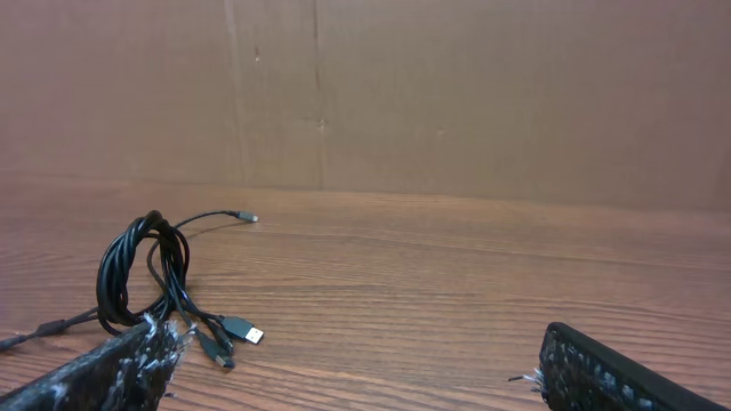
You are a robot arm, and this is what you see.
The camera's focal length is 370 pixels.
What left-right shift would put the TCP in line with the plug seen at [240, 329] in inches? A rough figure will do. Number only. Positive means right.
-4
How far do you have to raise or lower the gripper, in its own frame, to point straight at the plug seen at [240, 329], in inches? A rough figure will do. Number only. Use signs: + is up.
-7
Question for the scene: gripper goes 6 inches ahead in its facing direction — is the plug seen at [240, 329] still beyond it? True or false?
true
